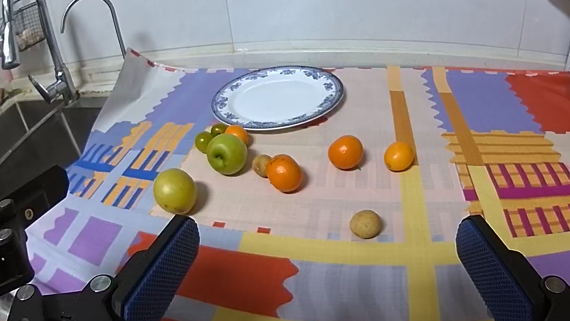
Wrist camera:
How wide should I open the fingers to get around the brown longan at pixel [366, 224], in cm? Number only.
2.8
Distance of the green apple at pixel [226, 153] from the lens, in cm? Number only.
34.4
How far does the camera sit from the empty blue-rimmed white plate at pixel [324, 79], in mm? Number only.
555
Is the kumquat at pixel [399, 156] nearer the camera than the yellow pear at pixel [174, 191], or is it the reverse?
yellow pear
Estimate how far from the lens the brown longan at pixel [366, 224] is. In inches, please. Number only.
10.7
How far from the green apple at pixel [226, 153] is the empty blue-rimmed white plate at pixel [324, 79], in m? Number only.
0.263
